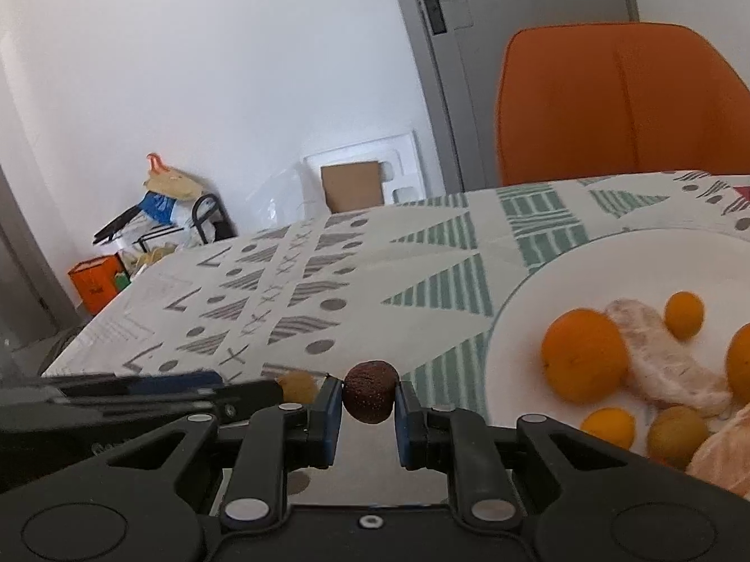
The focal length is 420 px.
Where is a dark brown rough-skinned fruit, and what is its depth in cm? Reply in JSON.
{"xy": [369, 391], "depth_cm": 12.9}
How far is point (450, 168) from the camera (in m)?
1.577
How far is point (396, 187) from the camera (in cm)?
163.9
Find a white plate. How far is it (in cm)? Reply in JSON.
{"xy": [613, 266], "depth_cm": 20.7}
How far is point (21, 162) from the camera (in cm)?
181.4
